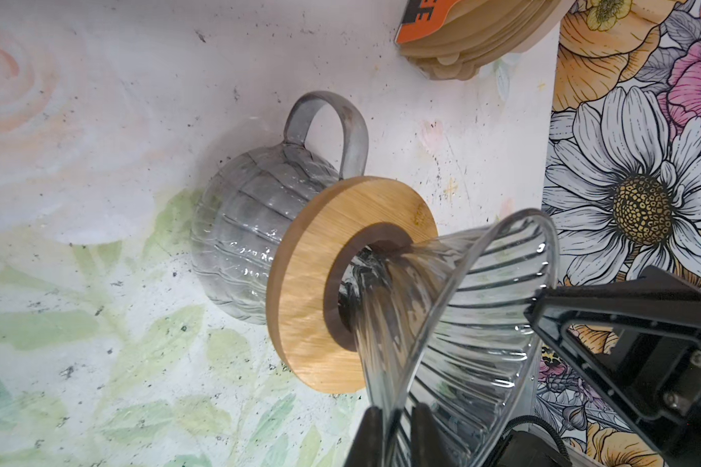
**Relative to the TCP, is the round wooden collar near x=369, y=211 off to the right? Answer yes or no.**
No.

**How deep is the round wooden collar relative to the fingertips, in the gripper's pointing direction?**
81 mm.

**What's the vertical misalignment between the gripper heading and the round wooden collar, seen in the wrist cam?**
Up: 27 mm.

